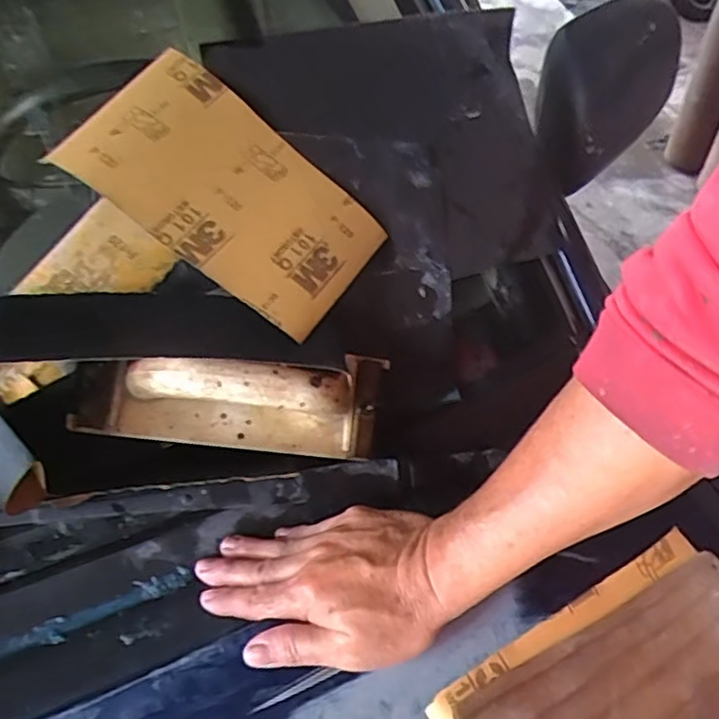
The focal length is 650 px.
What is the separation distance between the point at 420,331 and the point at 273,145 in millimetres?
197

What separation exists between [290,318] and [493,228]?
22.3 cm

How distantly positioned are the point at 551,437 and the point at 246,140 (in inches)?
13.75

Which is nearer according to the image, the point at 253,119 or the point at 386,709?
the point at 386,709

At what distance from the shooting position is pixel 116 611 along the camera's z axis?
460mm

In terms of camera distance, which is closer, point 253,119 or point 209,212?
point 209,212

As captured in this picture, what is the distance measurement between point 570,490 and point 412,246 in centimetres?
28.3

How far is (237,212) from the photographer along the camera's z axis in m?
0.502

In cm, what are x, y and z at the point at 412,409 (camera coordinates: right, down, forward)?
(4.4, 4.1, 53.4)

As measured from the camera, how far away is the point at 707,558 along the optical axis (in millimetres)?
455

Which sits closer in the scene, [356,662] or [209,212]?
[356,662]

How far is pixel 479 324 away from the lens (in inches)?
22.18

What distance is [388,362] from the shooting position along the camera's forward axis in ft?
1.710

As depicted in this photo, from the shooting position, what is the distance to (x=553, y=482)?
1.094 ft

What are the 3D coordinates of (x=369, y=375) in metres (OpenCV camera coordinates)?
(0.008, 0.012, 0.508)

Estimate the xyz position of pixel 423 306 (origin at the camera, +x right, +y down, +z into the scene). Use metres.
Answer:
(0.054, -0.044, 0.547)

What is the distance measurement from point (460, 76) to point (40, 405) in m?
0.453

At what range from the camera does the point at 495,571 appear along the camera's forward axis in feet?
1.187

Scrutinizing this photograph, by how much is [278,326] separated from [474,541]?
0.204 meters

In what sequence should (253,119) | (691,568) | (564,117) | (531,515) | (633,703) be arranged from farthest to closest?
(564,117) → (253,119) → (691,568) → (633,703) → (531,515)

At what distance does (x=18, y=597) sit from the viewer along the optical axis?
0.454 m

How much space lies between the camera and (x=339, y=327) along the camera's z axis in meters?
0.497

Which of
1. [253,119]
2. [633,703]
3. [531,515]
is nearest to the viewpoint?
[531,515]
